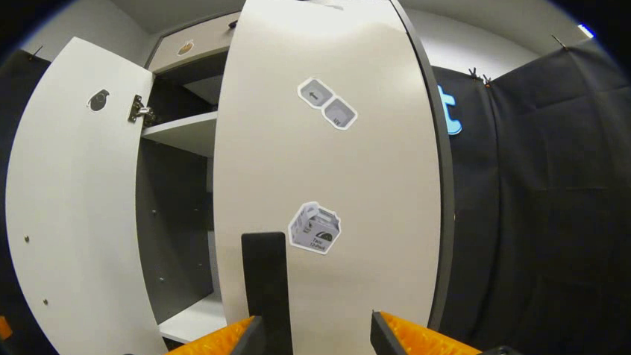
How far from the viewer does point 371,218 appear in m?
0.257

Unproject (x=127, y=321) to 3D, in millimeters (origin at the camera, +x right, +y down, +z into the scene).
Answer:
(-312, 249, 227)

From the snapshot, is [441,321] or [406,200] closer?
[406,200]

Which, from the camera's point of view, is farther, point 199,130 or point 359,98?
point 199,130

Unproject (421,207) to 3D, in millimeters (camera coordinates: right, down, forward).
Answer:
(126, 37, 261)

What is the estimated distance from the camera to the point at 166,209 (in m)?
0.422

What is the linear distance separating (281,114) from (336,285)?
23.1cm

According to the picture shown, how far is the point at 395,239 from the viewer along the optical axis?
255 millimetres

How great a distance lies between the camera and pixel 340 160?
0.264m

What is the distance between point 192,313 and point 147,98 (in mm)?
533

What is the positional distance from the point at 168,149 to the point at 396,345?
52.9cm

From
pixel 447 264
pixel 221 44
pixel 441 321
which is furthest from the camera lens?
pixel 441 321

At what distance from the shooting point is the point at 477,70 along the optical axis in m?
1.006

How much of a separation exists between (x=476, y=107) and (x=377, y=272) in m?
1.141

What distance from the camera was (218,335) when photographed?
0.312 feet

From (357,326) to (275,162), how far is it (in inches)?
9.66

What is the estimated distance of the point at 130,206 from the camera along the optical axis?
31.0cm

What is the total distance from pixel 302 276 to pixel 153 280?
1.057 feet

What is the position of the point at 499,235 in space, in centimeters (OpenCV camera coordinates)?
(85.1, 26.1, 82.9)

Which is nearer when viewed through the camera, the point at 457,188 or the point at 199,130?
the point at 199,130

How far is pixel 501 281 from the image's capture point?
2.419 ft

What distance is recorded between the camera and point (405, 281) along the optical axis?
0.812ft

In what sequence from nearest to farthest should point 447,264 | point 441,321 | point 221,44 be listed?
point 447,264 < point 221,44 < point 441,321
